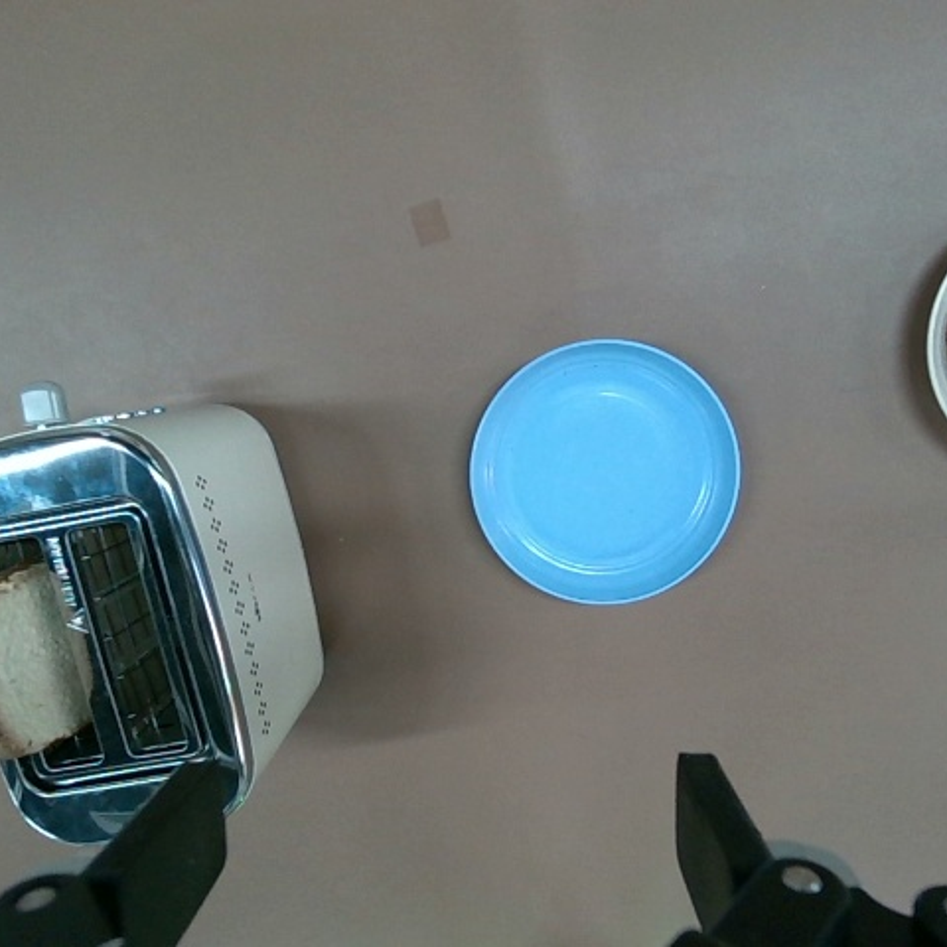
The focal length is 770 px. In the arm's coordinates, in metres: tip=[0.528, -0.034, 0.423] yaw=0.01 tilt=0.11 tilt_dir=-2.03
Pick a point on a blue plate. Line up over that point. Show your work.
Blue plate: at (604, 454)
Going straight down, the gripper lands at: (518, 458)
Gap right in the picture ≈ 0.066 m
Gap up in the picture ≈ 0.001 m
Picture right, in the arm's axes = (cos(yaw), sin(yaw)) = (cos(0.01), sin(0.01)) = (1.000, 0.010)
Picture up, in the arm's axes = (-sin(yaw), cos(yaw)) = (-0.010, 1.000)
Move = gap right × picture right + gap up × picture up = 0.066 × (1.000, 0.010) + 0.001 × (-0.010, 1.000) = (0.066, 0.002) m
Target = tip + move = (0.528, -0.034) + (0.066, 0.002) = (0.594, -0.032) m
Distance to move = √(0.066² + 0.002²) = 0.066 m
Already lined up (within 0.02 m)? 0.066 ≥ 0.02, so no
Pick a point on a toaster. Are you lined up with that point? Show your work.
Toaster: at (156, 513)
Going straight down, the gripper lands at: (518, 458)
Gap right in the picture ≈ -0.193 m
Gap up in the picture ≈ -0.001 m
Picture right, in the arm's axes = (cos(yaw), sin(yaw)) = (cos(0.01), sin(0.01)) = (1.000, 0.010)
Picture up, in the arm's axes = (-sin(yaw), cos(yaw)) = (-0.010, 1.000)
Move = gap right × picture right + gap up × picture up = -0.193 × (1.000, 0.010) + (-0.001) × (-0.010, 1.000) = (-0.193, -0.003) m
Target = tip + move = (0.528, -0.034) + (-0.193, -0.003) = (0.335, -0.037) m
Distance to move = √((-0.193)² + (-0.003)²) = 0.193 m
Lined up (within 0.02 m)? 0.193 ≥ 0.02, so no
